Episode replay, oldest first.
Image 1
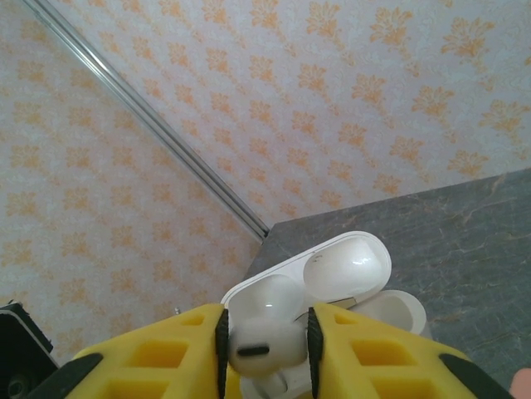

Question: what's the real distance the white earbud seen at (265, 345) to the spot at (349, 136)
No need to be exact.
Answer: The distance is about 548 millimetres.

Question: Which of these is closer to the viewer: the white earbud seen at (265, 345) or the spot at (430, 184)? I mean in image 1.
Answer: It looks like the white earbud seen at (265, 345) is nearer.

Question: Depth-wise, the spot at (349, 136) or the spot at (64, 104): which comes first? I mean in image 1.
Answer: The spot at (349, 136) is in front.

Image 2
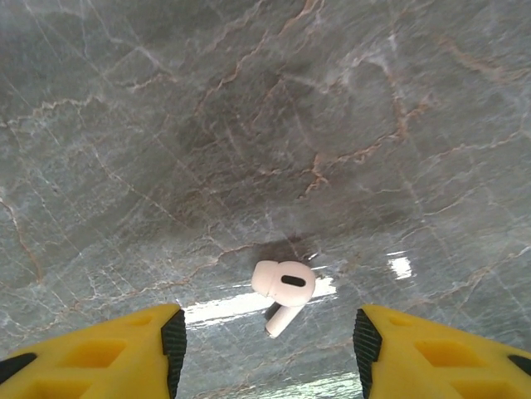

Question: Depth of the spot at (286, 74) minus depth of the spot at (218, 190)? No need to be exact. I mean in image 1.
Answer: Looks like -325 millimetres.

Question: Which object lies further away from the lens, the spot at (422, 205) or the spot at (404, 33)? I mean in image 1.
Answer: I think the spot at (422, 205).

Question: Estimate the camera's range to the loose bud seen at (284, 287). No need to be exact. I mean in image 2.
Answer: Its depth is about 107 millimetres.

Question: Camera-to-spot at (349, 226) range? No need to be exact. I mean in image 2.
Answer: I'd estimate 115 millimetres.

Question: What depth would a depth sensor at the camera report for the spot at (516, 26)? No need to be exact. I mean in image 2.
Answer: 98 millimetres or so.

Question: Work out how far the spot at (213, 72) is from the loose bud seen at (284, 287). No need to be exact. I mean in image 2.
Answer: Straight line: 72 millimetres.

